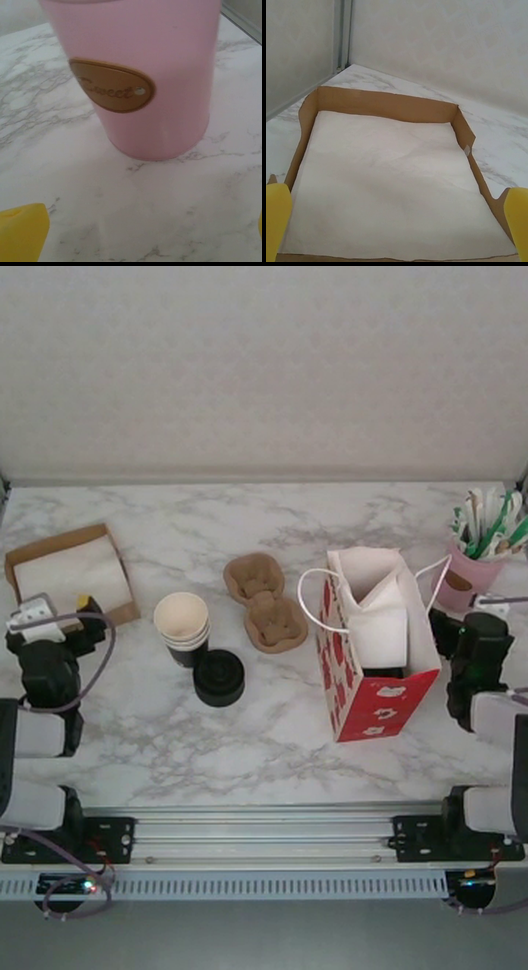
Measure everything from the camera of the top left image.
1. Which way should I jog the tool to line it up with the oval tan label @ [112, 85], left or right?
left
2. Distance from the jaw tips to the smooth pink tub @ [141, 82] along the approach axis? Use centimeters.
4.8 cm
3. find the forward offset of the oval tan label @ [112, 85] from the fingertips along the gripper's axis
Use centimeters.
5.1 cm
